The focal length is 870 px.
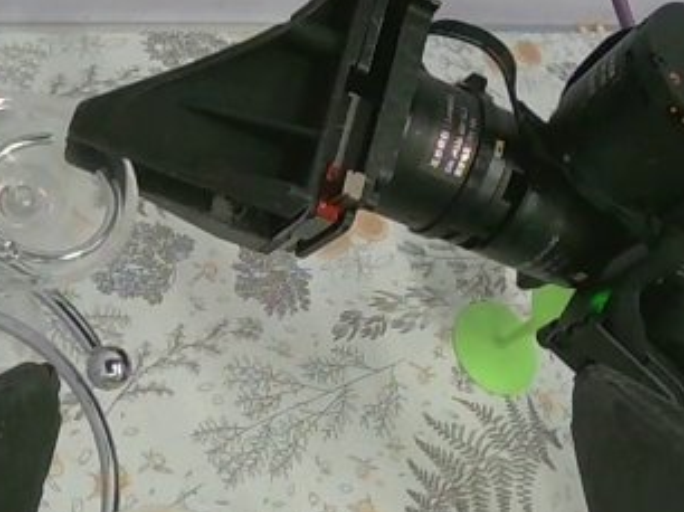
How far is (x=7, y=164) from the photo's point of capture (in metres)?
0.27

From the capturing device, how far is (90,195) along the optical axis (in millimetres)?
281

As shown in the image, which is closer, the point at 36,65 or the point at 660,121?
the point at 660,121

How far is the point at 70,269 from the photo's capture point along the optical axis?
10.59 inches

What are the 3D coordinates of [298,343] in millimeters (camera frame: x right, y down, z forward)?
(-30, 60, 595)

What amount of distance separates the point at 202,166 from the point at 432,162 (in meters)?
0.08

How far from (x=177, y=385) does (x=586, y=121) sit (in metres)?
0.33

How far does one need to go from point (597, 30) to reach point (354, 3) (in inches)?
27.39

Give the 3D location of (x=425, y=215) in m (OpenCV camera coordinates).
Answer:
(0.031, -0.015, 0.322)

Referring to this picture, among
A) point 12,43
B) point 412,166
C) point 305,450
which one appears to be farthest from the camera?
point 12,43

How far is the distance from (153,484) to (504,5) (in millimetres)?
554

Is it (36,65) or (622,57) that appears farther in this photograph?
(36,65)

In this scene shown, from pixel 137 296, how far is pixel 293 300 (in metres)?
0.11

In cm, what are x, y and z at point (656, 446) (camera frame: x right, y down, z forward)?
(4.1, 2.5, 11.3)

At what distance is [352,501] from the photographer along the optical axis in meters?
0.56

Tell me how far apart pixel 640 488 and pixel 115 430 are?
440mm

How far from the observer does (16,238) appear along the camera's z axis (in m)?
0.27

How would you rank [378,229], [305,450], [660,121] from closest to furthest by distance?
[660,121] < [305,450] < [378,229]

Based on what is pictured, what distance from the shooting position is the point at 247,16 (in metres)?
0.70

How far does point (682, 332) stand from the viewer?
0.32 m

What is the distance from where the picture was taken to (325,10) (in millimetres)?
295

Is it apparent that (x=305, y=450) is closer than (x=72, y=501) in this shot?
No

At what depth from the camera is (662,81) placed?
0.892 feet
